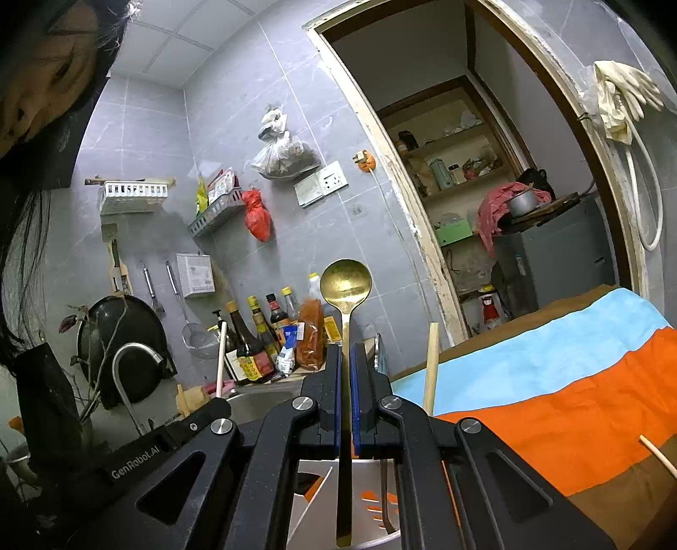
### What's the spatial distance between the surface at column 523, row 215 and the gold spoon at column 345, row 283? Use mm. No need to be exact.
1374 mm

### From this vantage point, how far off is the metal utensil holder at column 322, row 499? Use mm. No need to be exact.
113 mm

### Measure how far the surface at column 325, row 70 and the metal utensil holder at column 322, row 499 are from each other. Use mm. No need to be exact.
1045 mm

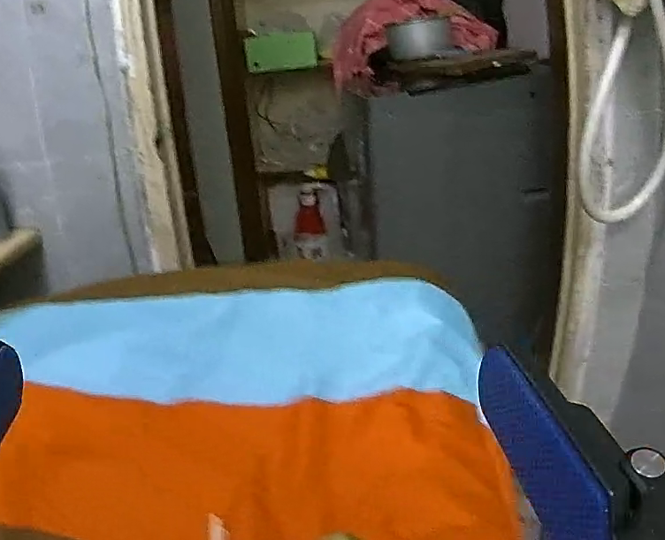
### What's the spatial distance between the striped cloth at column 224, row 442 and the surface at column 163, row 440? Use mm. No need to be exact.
46 mm

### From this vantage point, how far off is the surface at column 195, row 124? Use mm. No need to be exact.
1964 mm

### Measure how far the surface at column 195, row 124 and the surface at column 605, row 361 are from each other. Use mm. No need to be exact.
1634 mm

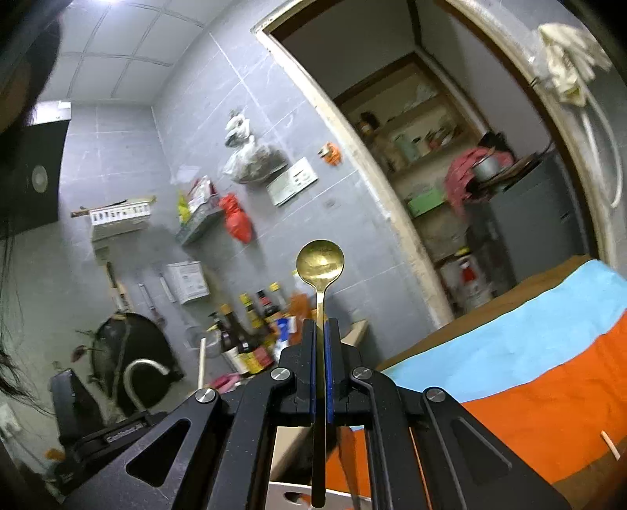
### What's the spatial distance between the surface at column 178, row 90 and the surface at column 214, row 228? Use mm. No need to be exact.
822 mm

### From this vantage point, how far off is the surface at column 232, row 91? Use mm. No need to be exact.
743 mm

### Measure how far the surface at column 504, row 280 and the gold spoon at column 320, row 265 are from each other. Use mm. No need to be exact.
1376 mm

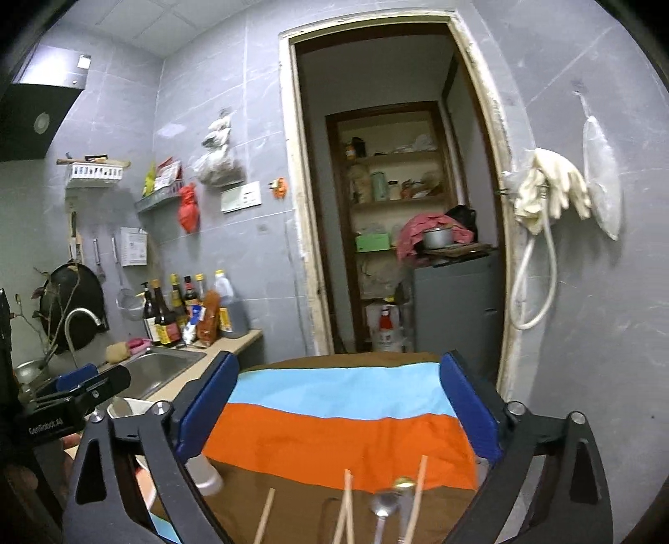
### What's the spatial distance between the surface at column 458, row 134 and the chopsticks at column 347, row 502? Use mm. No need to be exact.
2010 mm

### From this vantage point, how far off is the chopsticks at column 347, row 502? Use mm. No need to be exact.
234 mm

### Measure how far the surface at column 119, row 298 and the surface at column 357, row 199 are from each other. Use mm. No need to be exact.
1802 mm

